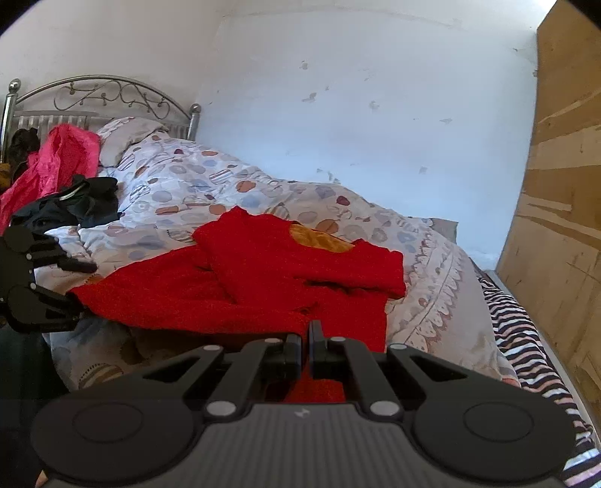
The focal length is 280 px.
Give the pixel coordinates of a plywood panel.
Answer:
[564,225]

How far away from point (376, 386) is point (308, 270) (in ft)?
1.187

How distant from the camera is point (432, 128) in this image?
50.83 inches

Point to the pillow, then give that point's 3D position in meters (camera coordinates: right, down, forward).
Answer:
(128, 139), at (-0.689, -0.479, 0.858)

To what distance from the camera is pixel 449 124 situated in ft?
4.093

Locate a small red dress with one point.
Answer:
(263,274)

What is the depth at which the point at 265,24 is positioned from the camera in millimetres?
1443

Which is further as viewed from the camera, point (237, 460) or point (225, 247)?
point (225, 247)

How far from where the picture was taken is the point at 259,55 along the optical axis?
153.2 cm

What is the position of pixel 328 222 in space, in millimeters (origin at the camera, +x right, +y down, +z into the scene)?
(64, -101, 715)

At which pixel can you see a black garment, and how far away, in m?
(75, 205), 0.518 m

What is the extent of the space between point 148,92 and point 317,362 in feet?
6.396

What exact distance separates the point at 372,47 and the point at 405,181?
2.829 ft

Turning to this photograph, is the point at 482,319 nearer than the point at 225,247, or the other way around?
the point at 225,247

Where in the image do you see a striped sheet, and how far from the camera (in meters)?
(526, 360), 0.382 meters

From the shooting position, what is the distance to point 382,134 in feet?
4.623

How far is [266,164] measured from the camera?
1728mm

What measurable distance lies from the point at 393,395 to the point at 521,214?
61.18 inches

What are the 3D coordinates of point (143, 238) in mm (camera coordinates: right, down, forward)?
(-308, -45, 471)

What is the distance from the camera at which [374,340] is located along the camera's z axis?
0.282 meters

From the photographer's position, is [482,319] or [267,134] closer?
[482,319]

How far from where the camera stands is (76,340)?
0.242m

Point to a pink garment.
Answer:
(53, 161)
